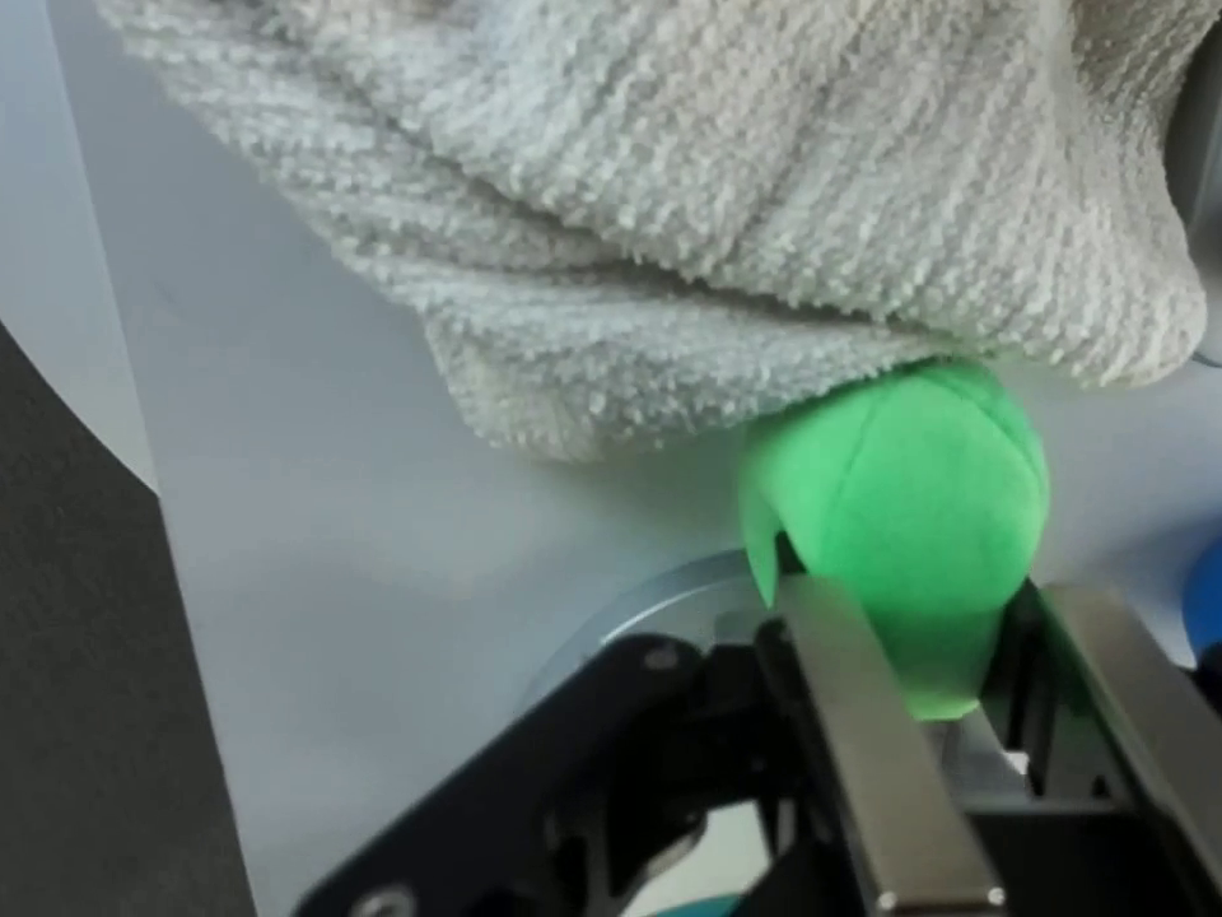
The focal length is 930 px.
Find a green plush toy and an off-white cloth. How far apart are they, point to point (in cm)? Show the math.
Green plush toy: pixel (896, 469), depth ≈ 14.2 cm
Off-white cloth: pixel (703, 205), depth ≈ 13.3 cm
Offset in the image plane ≈ 4.7 cm
Depth offset = 14.2 - 13.3 = 0.9 cm
Total distance = √(offset in the image plane² + depth offset²) = √(4.7² + 0.9²) = 4.8 cm
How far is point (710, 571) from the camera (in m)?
0.209
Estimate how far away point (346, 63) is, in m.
0.122
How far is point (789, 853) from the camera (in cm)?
8.9
